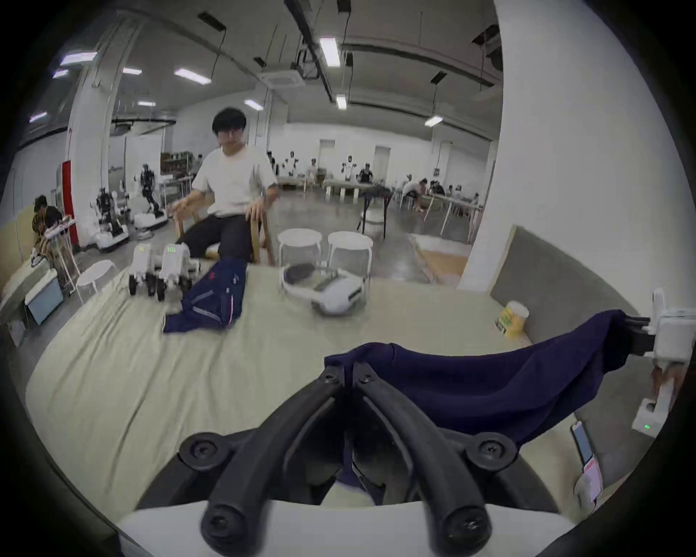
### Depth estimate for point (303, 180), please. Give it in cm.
I'd say 658.6 centimeters.

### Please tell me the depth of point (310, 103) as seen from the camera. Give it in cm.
I'd say 530.2 centimeters.

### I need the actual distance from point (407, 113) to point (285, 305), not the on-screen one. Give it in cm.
Roughly 775.1 centimeters.

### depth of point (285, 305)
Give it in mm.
Its depth is about 649 millimeters.

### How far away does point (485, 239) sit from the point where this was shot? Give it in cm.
Point (485, 239) sits about 113.9 centimeters away.

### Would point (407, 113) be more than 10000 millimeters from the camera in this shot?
No.

